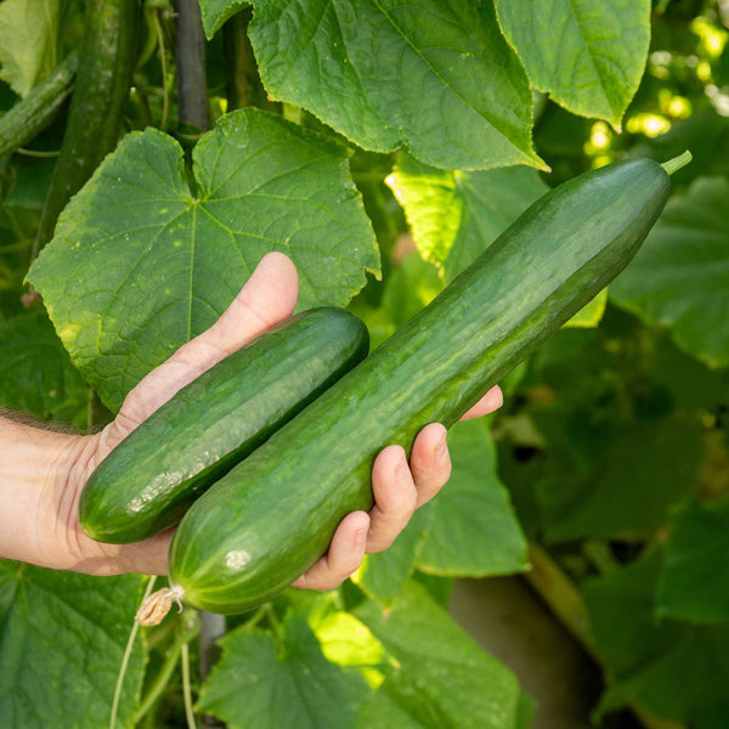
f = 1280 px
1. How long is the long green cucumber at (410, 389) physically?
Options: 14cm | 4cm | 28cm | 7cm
28cm
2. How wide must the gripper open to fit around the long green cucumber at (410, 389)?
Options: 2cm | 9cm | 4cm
4cm
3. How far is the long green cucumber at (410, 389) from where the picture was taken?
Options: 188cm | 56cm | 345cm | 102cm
56cm
